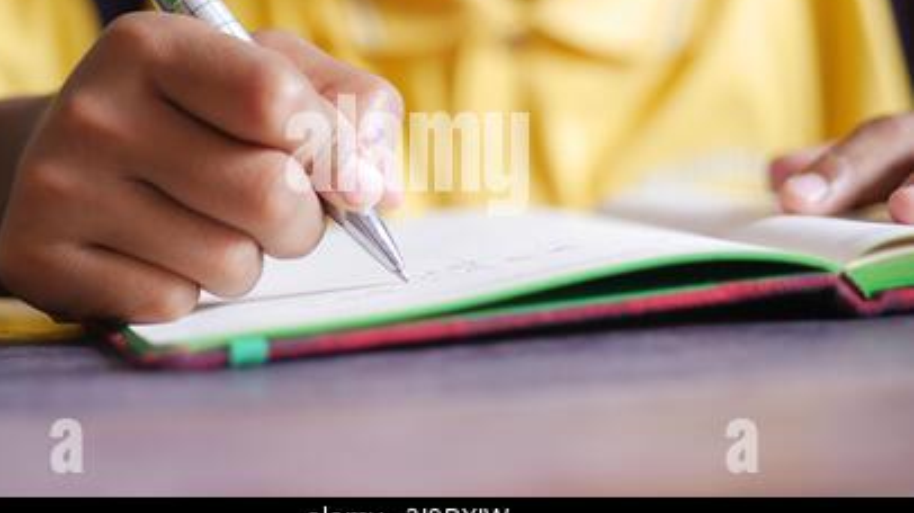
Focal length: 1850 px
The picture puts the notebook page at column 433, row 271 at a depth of 0.371m.
